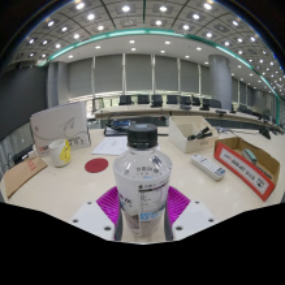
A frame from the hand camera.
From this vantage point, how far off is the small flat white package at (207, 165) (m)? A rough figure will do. 0.3 m
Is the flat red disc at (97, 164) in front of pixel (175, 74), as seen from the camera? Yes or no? yes
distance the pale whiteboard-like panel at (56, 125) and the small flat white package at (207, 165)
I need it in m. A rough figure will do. 0.6 m
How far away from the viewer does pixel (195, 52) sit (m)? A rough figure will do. 3.2 m
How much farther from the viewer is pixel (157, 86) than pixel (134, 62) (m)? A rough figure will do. 0.6 m
